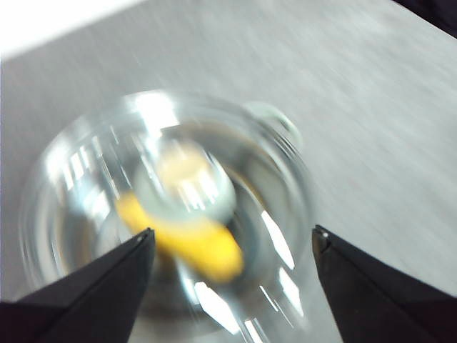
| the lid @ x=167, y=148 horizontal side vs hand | left |
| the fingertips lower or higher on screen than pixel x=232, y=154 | lower |
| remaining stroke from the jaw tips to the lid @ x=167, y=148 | 115 mm |
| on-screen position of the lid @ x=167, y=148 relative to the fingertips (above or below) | above |
